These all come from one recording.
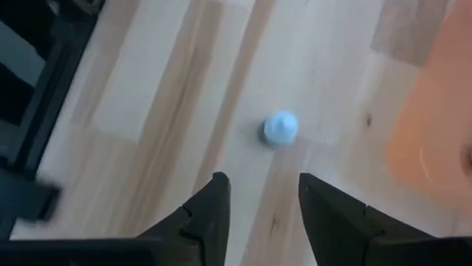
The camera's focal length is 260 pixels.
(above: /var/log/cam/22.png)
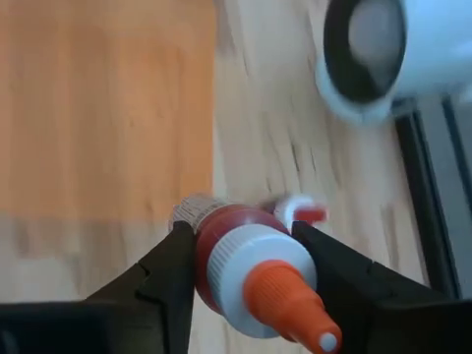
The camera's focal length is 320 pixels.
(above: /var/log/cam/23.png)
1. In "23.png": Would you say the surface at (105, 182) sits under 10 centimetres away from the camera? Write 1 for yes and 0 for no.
0
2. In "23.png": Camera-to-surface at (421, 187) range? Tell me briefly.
Roughly 37.7 centimetres.
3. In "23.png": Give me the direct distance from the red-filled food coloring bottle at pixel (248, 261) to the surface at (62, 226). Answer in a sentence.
They're about 21.6 centimetres apart.
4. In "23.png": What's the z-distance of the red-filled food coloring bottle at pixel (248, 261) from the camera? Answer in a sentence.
It's roughly 8.1 centimetres from the lens.
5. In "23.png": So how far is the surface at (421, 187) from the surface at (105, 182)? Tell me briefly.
Close to 34.1 centimetres.
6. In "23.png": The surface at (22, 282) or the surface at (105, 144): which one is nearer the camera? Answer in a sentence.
The closer one is the surface at (22, 282).
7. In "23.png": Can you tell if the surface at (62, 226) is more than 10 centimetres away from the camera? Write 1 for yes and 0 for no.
1
